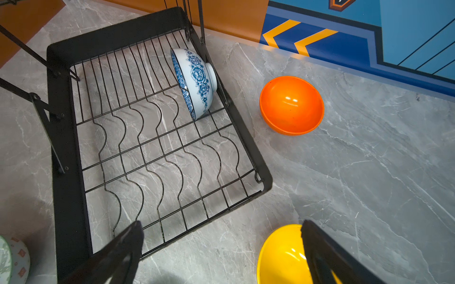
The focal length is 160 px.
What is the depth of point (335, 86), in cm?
36.6
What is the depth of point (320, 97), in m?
0.288
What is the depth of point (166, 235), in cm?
26.2
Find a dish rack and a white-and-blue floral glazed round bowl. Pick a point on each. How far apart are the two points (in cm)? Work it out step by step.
Dish rack: at (160, 169), depth ≈ 29.8 cm
White-and-blue floral glazed round bowl: at (196, 78), depth ≈ 23.6 cm
Gap in the image plane ≈ 15.8 cm
Depth gap = 29.8 - 23.6 = 6.2 cm
Straight-line distance = √(gap in the image plane² + depth gap²) = √(15.8² + 6.2²) = 17.0 cm
